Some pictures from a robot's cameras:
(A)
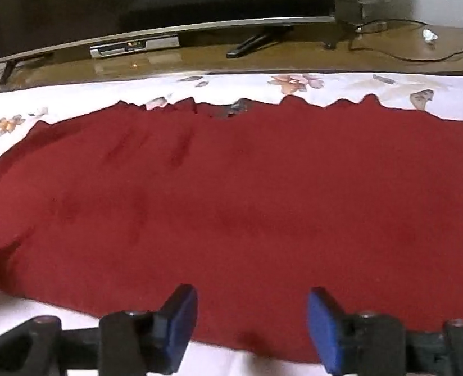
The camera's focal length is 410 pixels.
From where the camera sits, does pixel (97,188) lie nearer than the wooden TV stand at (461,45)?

yes

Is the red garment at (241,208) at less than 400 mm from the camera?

yes

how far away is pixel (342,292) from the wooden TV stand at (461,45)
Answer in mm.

roughly 860 mm

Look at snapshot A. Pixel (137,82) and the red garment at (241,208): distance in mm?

roughly 371 mm

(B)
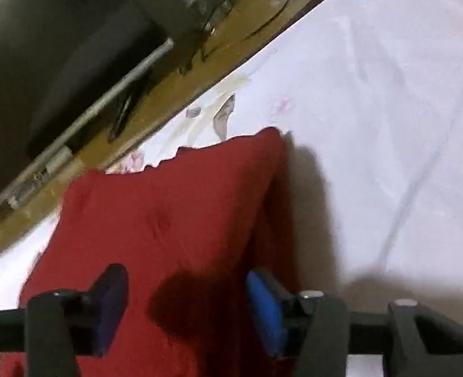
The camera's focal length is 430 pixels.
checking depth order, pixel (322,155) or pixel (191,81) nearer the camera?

pixel (322,155)

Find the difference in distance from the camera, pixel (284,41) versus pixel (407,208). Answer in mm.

roughly 218 mm

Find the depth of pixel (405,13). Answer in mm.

roughly 296 mm

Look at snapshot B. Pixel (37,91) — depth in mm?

roughly 905 mm

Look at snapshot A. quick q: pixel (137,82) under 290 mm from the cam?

no

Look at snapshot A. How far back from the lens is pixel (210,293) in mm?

roughly 219 mm

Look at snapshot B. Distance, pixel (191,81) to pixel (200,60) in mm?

roughly 71 mm

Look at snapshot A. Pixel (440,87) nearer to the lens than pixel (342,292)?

no

